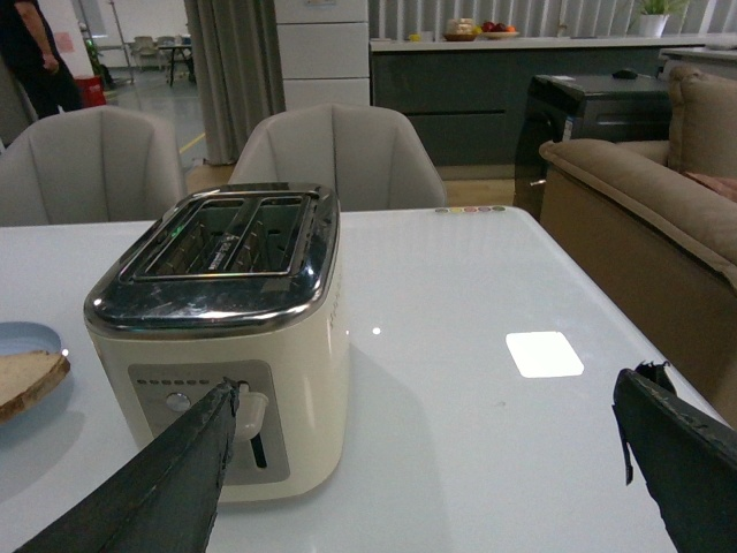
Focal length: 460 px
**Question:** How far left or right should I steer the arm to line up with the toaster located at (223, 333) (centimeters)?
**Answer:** left: 9.0 cm

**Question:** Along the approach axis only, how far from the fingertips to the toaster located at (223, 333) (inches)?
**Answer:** 5.1 in

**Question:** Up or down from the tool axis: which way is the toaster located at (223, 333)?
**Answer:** down

